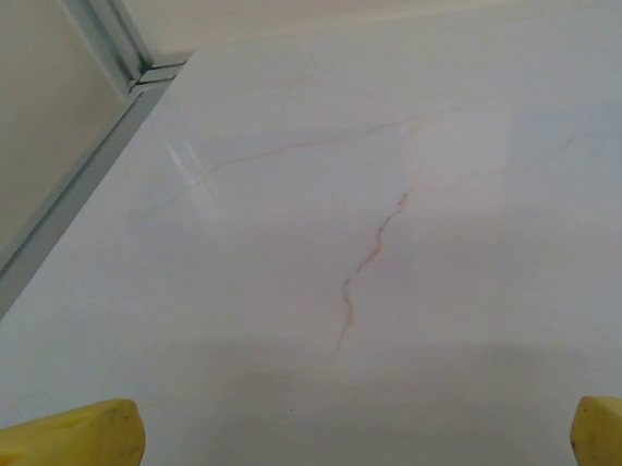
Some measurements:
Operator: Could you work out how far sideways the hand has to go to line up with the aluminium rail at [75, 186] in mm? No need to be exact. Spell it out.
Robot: left by two hundred fifteen millimetres
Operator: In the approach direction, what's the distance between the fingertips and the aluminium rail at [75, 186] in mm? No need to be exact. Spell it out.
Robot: two hundred fifty millimetres
